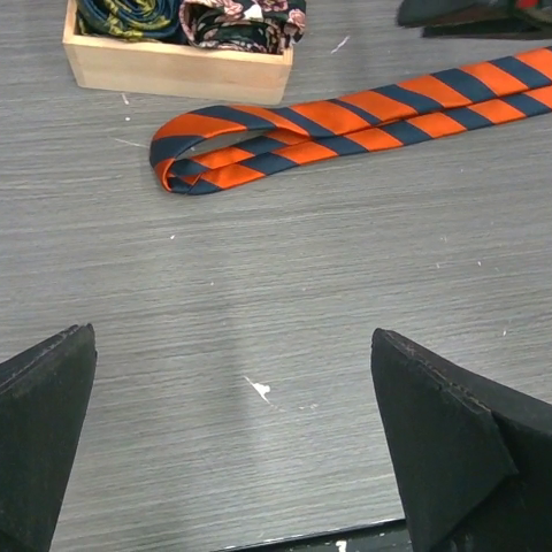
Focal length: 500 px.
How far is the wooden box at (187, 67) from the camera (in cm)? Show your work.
Physical span ≈ 16.0 cm
Edge pixels: (63, 40), (284, 89)
Apparent span = √((284 - 63)² + (89 - 40)²) = 226 px
Depth = focal length · physical span / apparent span = 500 · 16.0 / 226 = 35.4 cm
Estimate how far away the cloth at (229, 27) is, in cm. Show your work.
Physical span ≈ 8.0 cm
Edge pixels: (182, 27), (305, 27)
Apparent span = 305 - 182 = 123 px
Depth = focal length · physical span / apparent span = 500 · 8.0 / 123 = 32.5 cm
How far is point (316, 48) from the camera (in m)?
0.413
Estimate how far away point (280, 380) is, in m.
0.353
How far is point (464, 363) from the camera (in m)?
0.368
